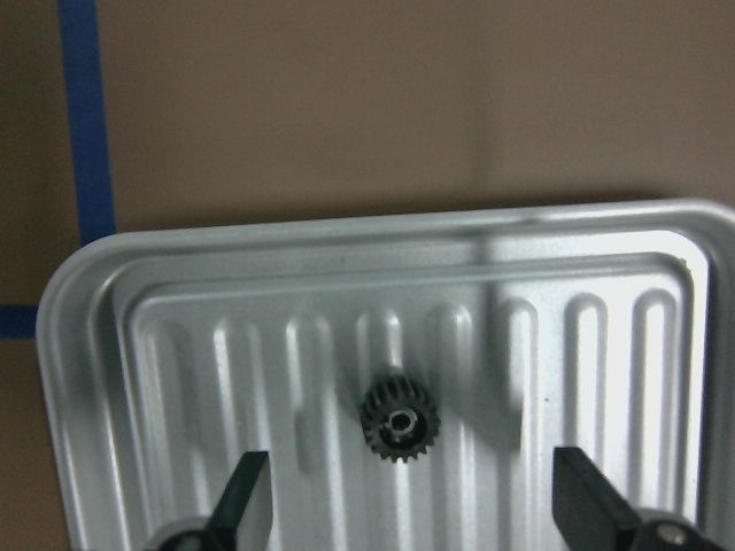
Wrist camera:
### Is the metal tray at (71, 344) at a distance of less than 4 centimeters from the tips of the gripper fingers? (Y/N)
N

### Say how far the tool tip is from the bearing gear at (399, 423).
1.6 centimeters

